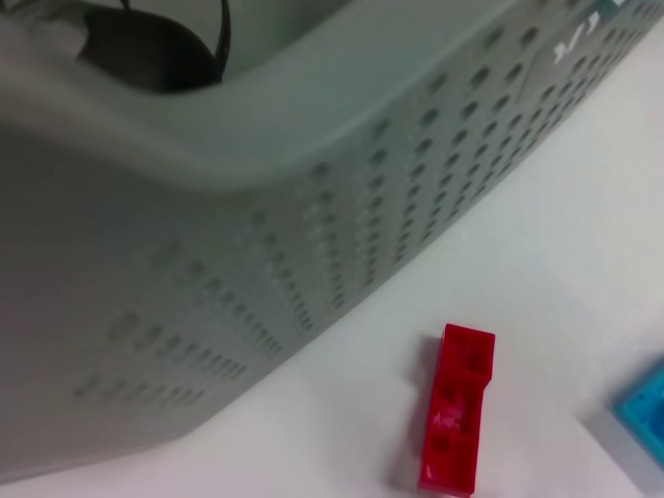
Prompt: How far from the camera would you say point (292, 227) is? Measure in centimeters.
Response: About 9.2 cm.

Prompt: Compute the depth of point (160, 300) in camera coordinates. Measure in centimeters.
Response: Roughly 8.1 cm from the viewpoint.

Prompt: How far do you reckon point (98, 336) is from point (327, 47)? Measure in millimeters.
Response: They're about 45 mm apart.

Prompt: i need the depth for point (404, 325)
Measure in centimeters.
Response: About 20.8 cm.

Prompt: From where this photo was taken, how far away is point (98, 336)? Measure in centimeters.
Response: It's about 7.8 cm away.

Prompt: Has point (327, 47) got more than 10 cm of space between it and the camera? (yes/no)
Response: no

